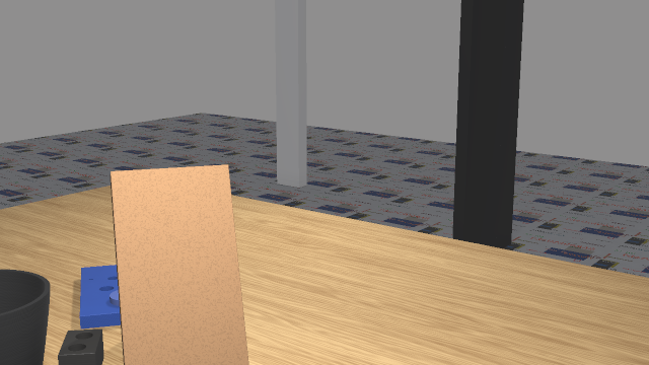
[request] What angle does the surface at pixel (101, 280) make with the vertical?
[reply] 90°
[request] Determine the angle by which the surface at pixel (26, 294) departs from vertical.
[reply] 8°
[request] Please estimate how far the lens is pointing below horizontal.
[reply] 13°
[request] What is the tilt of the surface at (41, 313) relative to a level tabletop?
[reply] 82°
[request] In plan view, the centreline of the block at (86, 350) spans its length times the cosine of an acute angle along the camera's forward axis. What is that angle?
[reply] 8°
